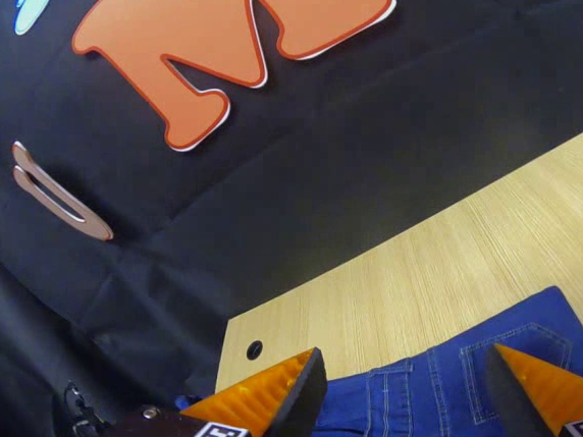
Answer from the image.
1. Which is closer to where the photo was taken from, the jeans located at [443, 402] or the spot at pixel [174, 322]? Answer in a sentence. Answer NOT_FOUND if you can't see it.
In the comparison between the jeans located at [443, 402] and the spot at pixel [174, 322], the closer to the camera is the jeans located at [443, 402].
